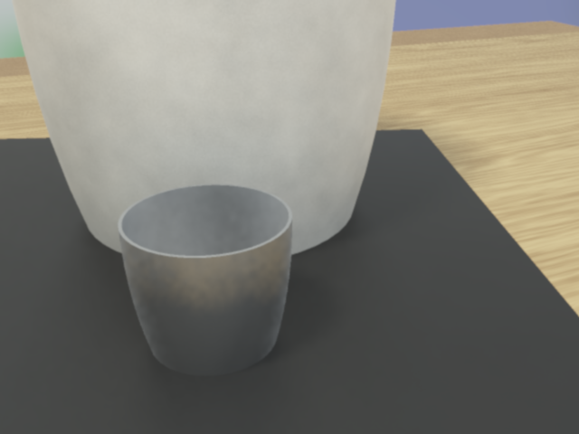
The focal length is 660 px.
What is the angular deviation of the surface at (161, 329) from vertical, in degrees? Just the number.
9

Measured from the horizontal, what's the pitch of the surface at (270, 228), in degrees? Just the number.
87

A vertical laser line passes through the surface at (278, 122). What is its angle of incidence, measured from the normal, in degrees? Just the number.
85

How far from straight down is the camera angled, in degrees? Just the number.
65

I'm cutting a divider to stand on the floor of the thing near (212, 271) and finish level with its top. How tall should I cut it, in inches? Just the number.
2.0

